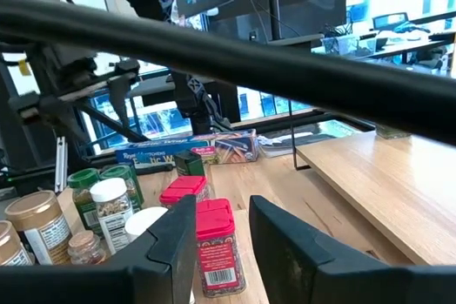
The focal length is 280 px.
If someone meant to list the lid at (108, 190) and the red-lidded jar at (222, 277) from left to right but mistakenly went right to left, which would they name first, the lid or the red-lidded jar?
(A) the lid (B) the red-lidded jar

(B)

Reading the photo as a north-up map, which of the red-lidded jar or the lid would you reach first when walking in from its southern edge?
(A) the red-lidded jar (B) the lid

(A)

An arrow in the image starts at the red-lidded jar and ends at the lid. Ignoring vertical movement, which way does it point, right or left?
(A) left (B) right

(A)

